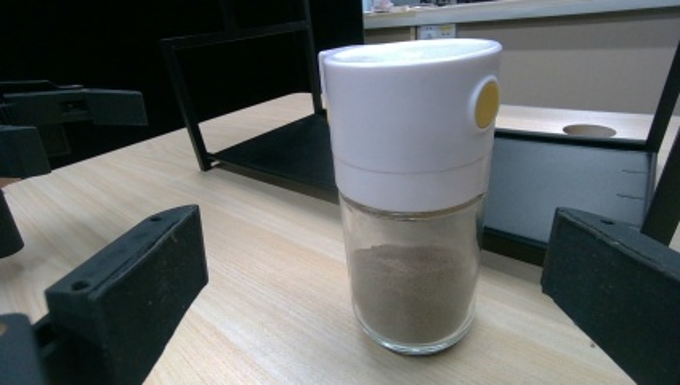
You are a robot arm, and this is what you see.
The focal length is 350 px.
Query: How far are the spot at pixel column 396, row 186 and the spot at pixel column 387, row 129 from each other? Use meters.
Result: 0.02
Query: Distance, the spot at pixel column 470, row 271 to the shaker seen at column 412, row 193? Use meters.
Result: 0.06
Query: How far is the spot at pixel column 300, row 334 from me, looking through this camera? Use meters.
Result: 0.19
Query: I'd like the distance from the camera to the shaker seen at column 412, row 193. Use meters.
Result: 0.12
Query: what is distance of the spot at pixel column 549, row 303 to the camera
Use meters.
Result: 0.19
